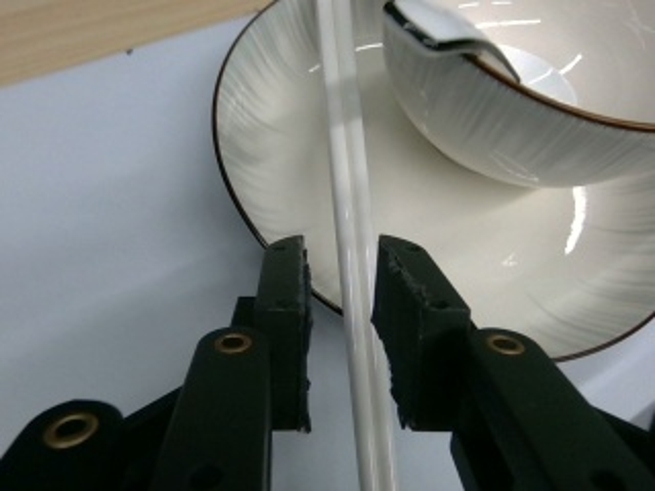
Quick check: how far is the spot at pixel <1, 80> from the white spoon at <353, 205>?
Roughly 7.1 in.

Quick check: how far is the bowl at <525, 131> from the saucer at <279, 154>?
Roughly 3.5 in.

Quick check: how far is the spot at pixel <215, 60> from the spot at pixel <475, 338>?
Roughly 7.3 in.

